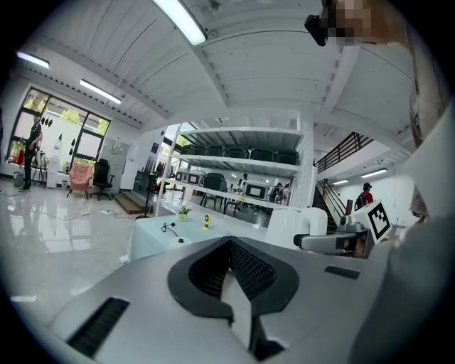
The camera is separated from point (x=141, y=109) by 243.5 cm.
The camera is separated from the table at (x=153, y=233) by 63.9 cm.
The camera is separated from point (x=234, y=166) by 160.0 cm.
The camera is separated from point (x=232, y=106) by 197.2 cm.
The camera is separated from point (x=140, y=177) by 356.6 cm.
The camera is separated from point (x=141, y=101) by 185.9 cm.
